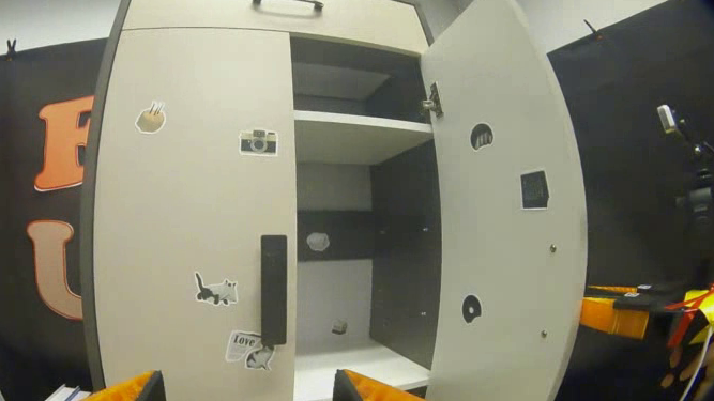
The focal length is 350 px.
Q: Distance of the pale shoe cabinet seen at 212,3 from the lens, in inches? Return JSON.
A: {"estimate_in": 17.2}
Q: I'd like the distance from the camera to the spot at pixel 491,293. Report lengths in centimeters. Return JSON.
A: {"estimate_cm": 43.4}
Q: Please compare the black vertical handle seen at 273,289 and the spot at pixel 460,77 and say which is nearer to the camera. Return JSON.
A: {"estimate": "black vertical handle seen at 273,289"}
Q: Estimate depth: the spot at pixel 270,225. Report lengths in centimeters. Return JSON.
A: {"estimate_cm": 41.6}
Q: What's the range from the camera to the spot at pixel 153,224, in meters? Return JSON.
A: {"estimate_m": 0.356}
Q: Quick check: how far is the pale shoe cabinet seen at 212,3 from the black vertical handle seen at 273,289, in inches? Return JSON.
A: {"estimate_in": 19.9}
